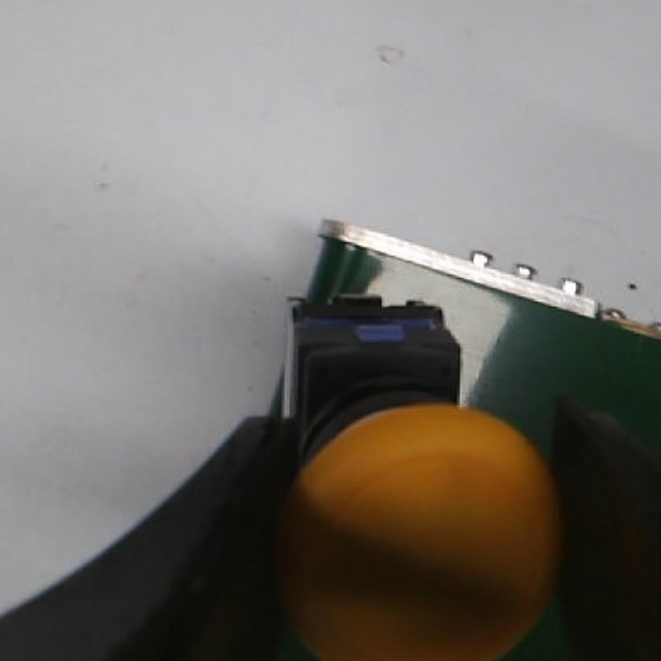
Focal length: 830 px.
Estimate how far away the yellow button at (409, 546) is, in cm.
10.9
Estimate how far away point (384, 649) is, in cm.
10.7
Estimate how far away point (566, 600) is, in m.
0.11
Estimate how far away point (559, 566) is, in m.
0.12
